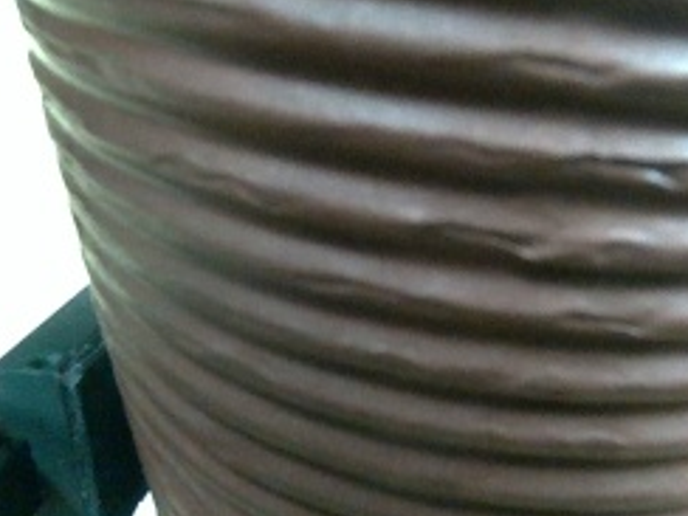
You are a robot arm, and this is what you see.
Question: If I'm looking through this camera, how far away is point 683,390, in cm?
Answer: 4.4 centimeters

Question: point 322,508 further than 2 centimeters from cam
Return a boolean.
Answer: true

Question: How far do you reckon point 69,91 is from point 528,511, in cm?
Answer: 4.8 centimeters

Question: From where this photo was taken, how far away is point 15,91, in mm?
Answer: 266 millimeters

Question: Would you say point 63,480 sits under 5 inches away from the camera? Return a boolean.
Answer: true

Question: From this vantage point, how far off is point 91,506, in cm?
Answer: 7.2 centimeters

